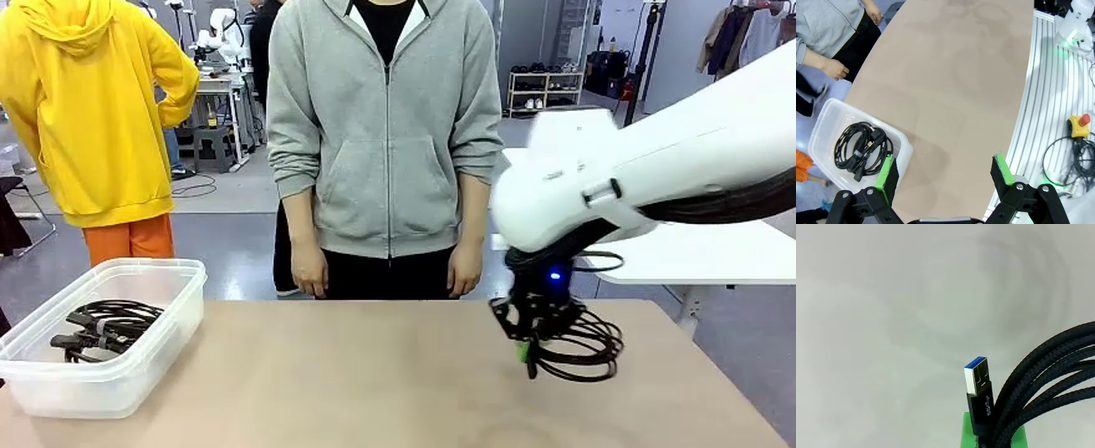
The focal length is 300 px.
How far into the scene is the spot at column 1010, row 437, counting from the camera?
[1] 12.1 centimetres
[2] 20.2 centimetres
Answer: [1]
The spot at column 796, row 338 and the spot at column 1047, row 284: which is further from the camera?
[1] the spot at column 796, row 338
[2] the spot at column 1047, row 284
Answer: [1]
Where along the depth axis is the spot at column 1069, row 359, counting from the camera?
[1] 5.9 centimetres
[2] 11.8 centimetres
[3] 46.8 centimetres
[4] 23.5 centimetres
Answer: [2]
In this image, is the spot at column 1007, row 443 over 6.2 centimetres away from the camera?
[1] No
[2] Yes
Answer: [2]
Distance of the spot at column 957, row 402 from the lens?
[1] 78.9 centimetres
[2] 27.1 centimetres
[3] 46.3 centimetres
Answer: [2]
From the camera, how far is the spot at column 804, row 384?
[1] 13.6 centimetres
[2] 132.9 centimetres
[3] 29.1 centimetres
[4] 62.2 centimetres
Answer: [3]
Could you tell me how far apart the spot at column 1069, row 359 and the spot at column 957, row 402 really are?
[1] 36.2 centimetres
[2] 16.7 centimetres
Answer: [2]
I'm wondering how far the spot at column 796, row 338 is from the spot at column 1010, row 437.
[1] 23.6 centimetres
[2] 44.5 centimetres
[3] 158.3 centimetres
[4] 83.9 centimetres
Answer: [1]
